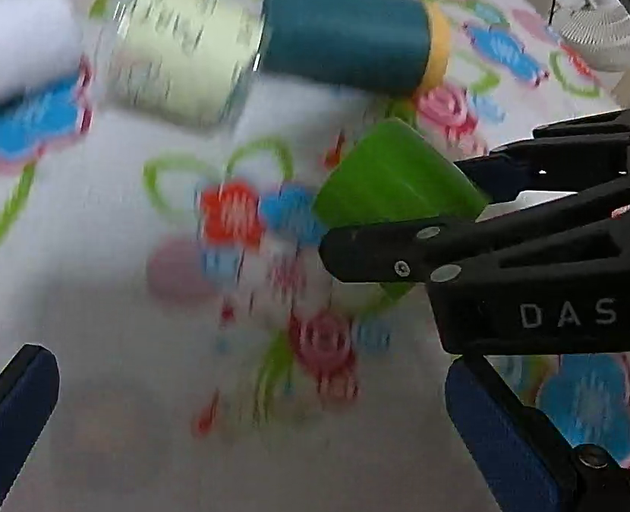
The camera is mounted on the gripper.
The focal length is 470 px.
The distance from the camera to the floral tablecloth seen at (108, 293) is 7.1 in.
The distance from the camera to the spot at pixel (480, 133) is 11.2 in.
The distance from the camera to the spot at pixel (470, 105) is 11.7 in.
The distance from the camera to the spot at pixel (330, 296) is 8.0 in.
